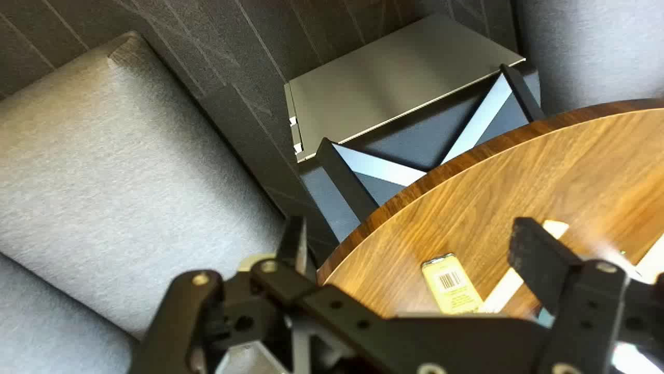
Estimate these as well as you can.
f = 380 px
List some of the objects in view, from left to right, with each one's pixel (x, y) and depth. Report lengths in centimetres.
gray upholstered chair: [114, 185]; 102.1 cm
white strip: [358, 161]; 86.4 cm
yellow box: [452, 290]; 40.0 cm

